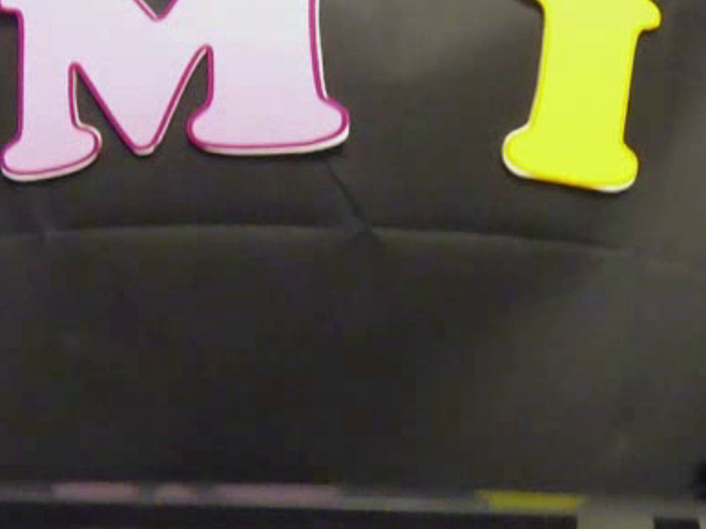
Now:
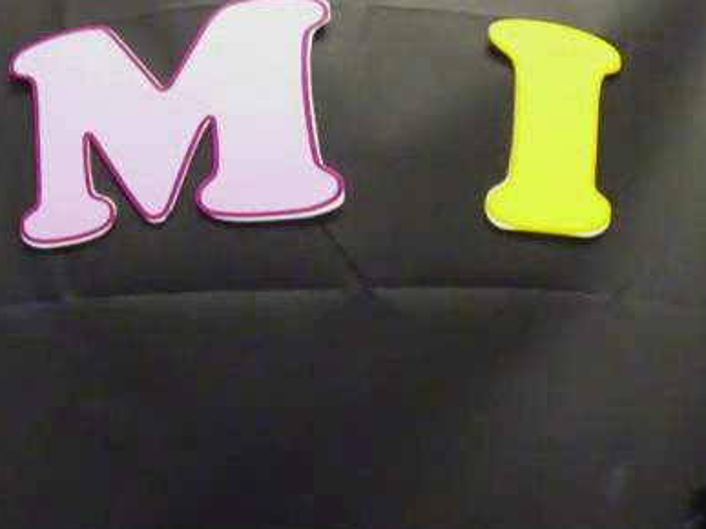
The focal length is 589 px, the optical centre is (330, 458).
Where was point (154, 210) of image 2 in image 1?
[141, 141]
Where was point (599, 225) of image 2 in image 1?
[623, 180]
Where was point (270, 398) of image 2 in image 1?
[258, 341]
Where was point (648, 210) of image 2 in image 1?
[677, 172]
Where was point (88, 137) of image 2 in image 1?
[75, 67]
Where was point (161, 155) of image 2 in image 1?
[152, 85]
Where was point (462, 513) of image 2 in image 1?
[453, 470]
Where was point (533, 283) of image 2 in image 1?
[548, 234]
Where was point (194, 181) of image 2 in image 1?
[186, 112]
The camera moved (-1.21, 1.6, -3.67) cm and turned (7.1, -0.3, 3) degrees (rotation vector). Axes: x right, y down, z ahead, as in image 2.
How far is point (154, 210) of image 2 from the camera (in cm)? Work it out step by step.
Same point in image 1: (141, 141)
Lens distortion: too large to triangulate
Estimated depth ~ 54.4 cm
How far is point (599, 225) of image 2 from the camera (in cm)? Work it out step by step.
Same point in image 1: (623, 180)
Lens distortion: too large to triangulate
Estimated depth ~ 56.8 cm
